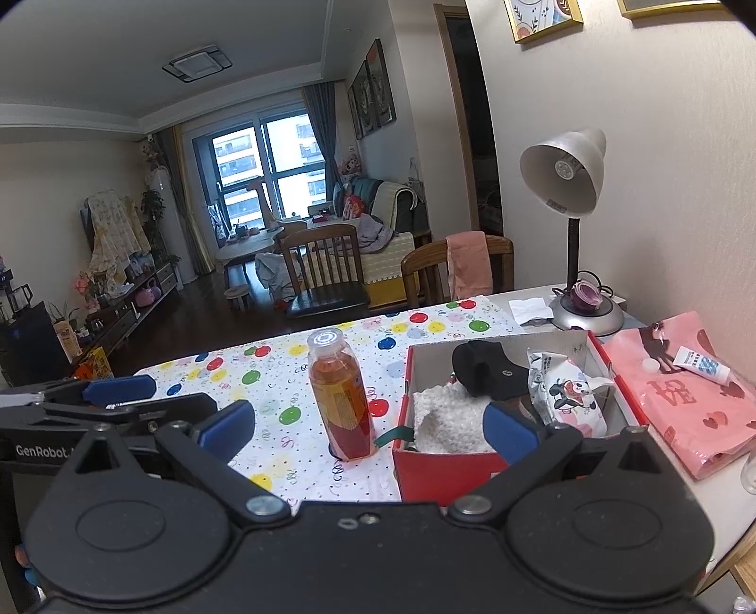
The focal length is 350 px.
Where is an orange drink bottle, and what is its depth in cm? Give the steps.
Position in the image: (341, 397)
Edge pixels: (315, 400), (364, 388)
Apparent span = √((364 - 315)² + (400 - 388)²) = 50 px
True span ≈ 6.3 cm
Depth = focal length × true span / apparent span = 350 × 6.3 / 50 = 44.1 cm
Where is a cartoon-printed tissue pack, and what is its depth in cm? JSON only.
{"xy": [567, 392], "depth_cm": 34.0}
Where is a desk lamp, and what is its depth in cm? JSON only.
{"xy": [572, 213], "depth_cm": 50.0}
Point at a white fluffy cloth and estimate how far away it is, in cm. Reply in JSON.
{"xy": [444, 416], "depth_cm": 39.2}
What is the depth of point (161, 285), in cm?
385.9
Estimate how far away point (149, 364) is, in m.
2.573
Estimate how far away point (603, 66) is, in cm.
50.9
